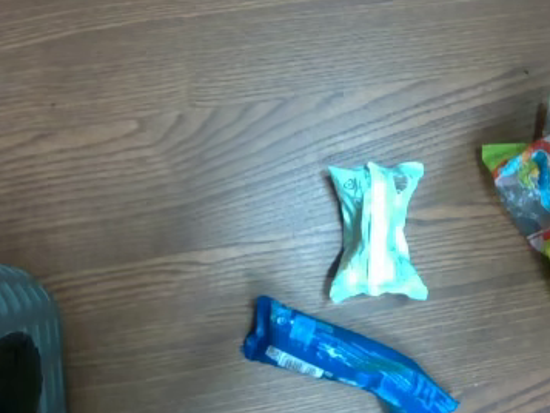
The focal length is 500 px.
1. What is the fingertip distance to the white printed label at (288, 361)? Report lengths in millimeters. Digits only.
325
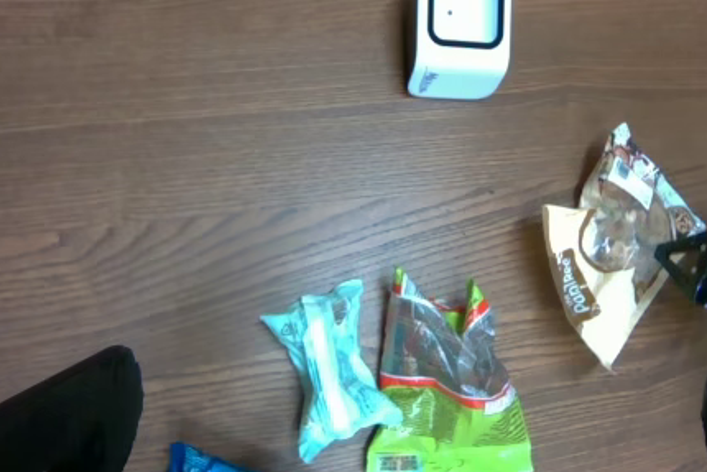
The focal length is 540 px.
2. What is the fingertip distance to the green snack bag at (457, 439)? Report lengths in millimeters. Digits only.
375
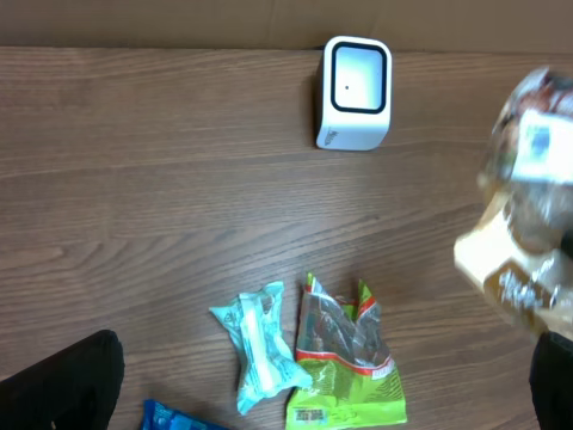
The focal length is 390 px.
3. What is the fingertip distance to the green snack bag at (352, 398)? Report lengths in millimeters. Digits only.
372
